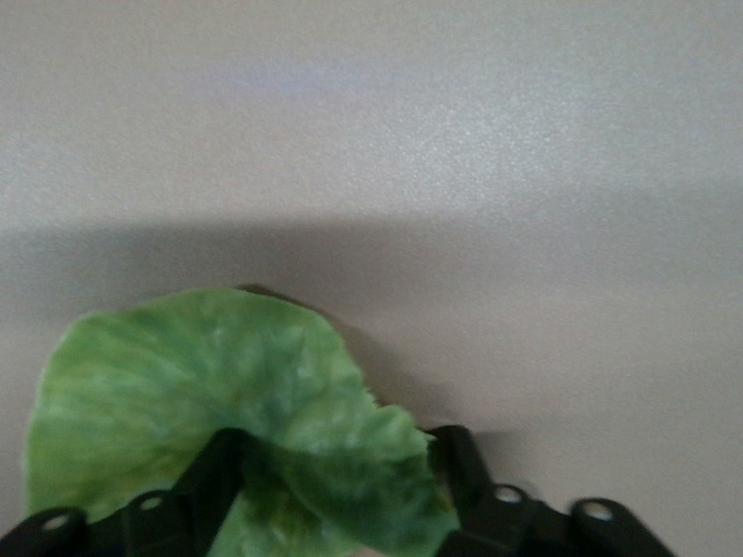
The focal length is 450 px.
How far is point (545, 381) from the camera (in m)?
0.145
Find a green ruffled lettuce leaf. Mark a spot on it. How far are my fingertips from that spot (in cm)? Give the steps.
Where the fingertips would meet: at (344, 443), depth ≈ 16.4 cm
Green ruffled lettuce leaf: at (141, 383), depth ≈ 13.1 cm
Ahead = object depth - fingertip depth = 13.1 - 16.4 = -3.3 cm
Right of the fingertips ≈ -5.8 cm
Down from the fingertips ≈ -2.9 cm
Distance = √(ahead² + right² + down²) = √((-3.3)² + (-5.8)² + (-2.9)²) = 7.3 cm
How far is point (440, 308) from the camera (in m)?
0.140
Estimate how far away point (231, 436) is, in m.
0.144
